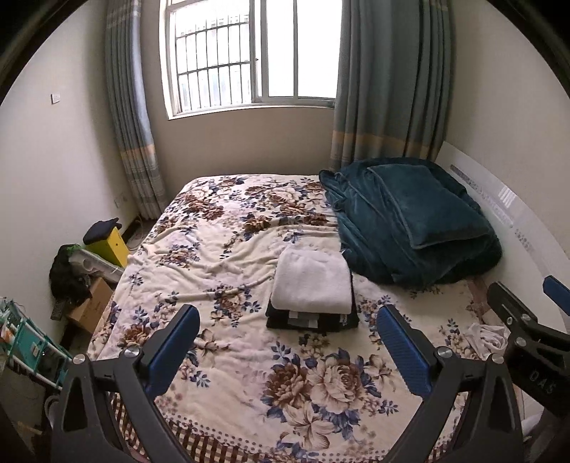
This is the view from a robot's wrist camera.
Planning a pinch grasp on the white garment at [311, 280]: how wide is it (cm)? Number only. 23.6
Based on this photo, what's the distance between the yellow box at [113, 249] and the teal blanket at [412, 229] (cm)? Number only. 184.6
